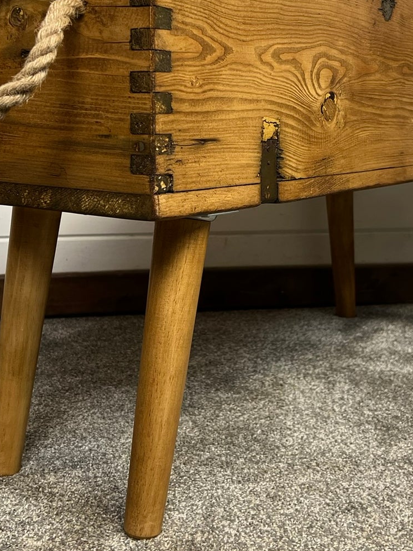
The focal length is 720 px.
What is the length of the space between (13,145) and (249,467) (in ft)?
1.37

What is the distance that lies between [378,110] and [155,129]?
44 centimetres

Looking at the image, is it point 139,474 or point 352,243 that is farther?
point 352,243

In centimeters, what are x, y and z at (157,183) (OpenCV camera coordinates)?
(-4, -7, 57)

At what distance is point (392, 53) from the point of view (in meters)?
0.92

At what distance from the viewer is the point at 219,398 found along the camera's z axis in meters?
0.99

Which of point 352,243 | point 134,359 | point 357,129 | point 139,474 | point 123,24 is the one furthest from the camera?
point 352,243

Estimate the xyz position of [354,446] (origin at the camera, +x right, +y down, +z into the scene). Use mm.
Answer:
(171, 194, 858)

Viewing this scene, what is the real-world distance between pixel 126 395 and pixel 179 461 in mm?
202

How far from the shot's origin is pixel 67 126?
0.62 metres

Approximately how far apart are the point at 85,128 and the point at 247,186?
0.16m

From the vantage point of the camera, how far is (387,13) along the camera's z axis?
892 millimetres

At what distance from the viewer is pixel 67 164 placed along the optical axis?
63 cm

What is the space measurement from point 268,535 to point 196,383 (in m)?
0.38

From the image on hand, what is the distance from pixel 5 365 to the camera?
0.78m

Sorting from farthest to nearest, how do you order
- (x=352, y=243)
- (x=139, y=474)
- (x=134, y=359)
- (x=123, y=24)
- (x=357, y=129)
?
(x=352, y=243) > (x=134, y=359) > (x=357, y=129) > (x=139, y=474) > (x=123, y=24)

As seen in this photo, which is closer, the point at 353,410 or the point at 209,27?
the point at 209,27

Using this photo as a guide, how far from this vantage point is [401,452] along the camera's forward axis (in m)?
0.84

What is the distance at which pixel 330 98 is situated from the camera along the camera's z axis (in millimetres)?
788

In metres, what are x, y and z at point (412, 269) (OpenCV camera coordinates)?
(0.43, -0.01, 1.52)

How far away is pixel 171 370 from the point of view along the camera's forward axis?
26.0 inches

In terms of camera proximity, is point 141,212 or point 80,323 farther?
point 80,323

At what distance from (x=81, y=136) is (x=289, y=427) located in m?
0.47
